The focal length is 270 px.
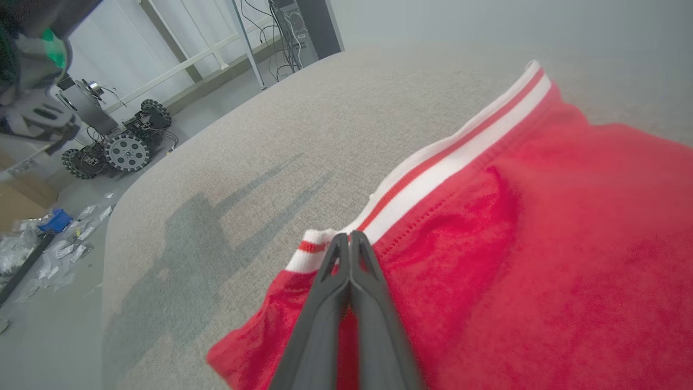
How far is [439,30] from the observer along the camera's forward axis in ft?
1.954

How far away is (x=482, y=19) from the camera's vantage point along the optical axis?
0.519m

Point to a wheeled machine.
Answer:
(117,146)

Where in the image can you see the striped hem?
[433,178]

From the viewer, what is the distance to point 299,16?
125.3 centimetres

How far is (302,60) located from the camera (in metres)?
1.415

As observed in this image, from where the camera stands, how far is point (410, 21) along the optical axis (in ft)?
2.078
